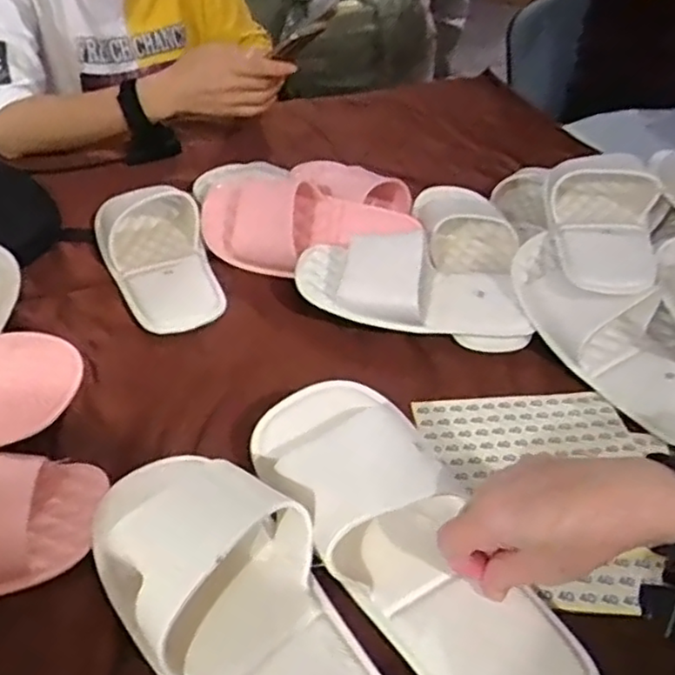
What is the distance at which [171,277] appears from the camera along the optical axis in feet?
2.299

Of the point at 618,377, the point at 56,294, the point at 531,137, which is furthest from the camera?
the point at 531,137

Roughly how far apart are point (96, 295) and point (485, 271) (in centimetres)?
38.7

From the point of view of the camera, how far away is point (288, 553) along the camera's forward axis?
44.1 cm

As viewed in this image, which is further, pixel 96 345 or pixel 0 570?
pixel 96 345

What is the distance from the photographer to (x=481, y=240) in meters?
0.745

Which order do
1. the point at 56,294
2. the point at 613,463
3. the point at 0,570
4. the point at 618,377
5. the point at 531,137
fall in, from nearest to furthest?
the point at 613,463, the point at 0,570, the point at 618,377, the point at 56,294, the point at 531,137

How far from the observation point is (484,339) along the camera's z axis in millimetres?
636

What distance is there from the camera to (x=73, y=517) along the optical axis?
0.476 metres

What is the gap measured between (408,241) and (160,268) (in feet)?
0.842

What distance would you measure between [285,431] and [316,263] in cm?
22.0

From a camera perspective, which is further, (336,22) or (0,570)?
(336,22)

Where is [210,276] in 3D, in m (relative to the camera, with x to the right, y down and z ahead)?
(-0.131, -0.063, 0.711)

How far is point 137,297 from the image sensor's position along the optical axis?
0.682 meters

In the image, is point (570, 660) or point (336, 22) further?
point (336, 22)

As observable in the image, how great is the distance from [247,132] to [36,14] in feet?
1.083

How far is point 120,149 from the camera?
0.923 metres

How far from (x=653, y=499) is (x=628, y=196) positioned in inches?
15.47

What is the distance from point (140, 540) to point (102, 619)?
2.26 inches

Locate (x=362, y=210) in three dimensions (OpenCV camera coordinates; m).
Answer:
(0.026, -0.132, 0.716)

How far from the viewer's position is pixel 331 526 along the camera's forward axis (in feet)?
1.416

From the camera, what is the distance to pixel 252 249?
2.379 feet

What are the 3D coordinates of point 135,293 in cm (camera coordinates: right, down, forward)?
(-20.1, -4.4, 68.5)
